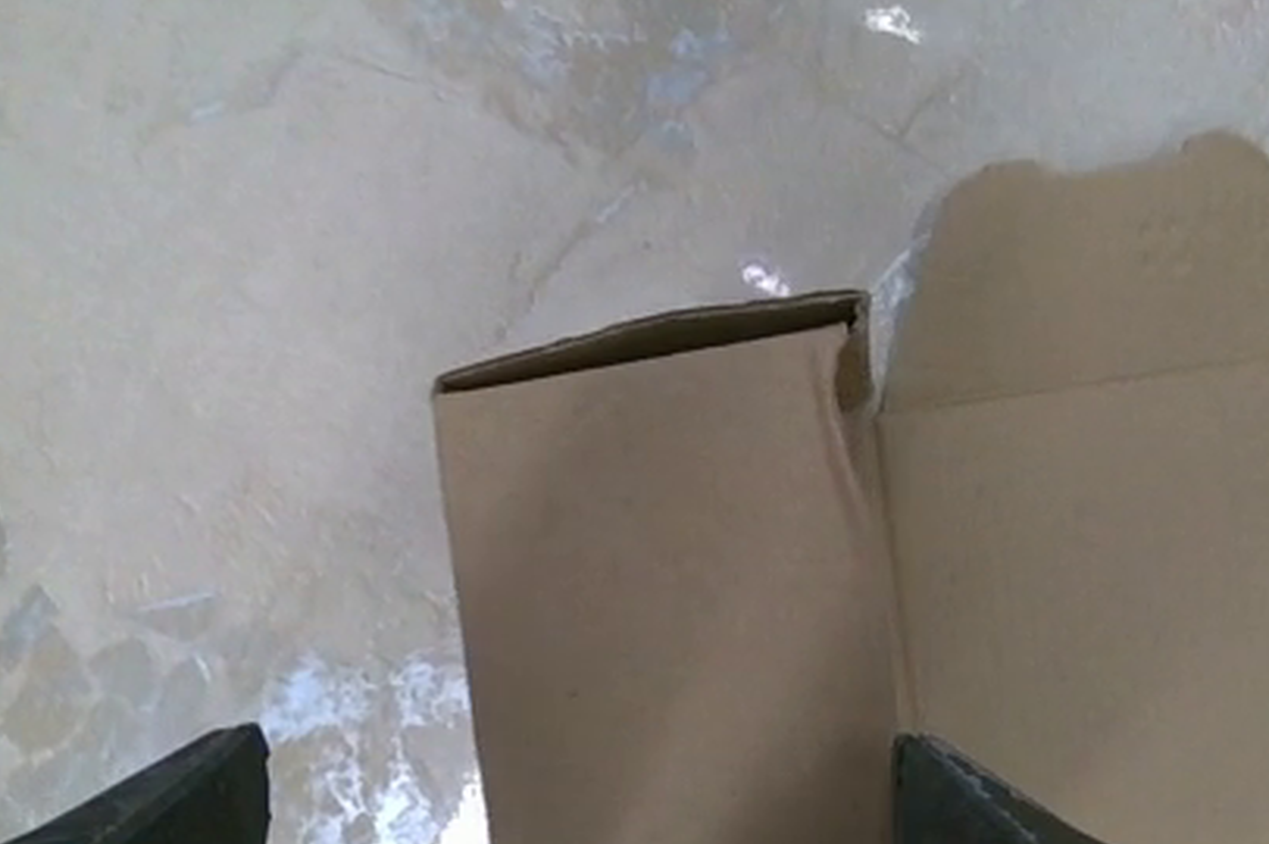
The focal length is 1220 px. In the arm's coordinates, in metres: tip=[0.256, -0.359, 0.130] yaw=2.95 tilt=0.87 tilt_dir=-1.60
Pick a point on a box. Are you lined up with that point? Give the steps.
Box: pixel (1258, 586)
Going straight down, the gripper lands at: (599, 743)
Offset right in the picture ≈ 0.114 m
Offset up in the picture ≈ 0.020 m
Picture right, in the arm's axes = (cos(yaw), sin(yaw)) = (cos(2.95), sin(2.95)) = (-0.982, 0.190)
Picture up, in the arm's axes = (-sin(yaw), cos(yaw)) = (-0.190, -0.982)
Move = offset right · picture right + offset up · picture up = 0.114 · (-0.982, 0.190) + 0.020 · (-0.190, -0.982) = (-0.116, 0.002) m
Target = tip + move = (0.256, -0.359) + (-0.116, 0.002) = (0.140, -0.357) m
Distance to move = √((-0.116)² + 0.002²) = 0.116 m
Lined up (within 0.02 m)? 0.116 ≥ 0.02, so no
